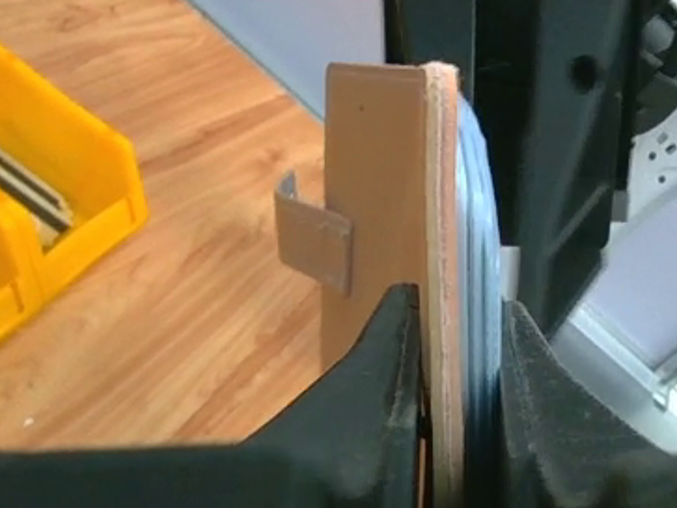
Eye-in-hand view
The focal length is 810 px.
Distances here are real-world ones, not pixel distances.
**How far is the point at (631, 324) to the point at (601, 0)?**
The distance is about 83.0 centimeters.

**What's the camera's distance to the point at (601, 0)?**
Around 18.1 centimeters.

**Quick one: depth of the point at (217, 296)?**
I'd estimate 68.3 centimeters.

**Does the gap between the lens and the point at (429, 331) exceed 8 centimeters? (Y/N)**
Y.

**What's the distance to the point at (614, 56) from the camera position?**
19.3 centimeters from the camera.

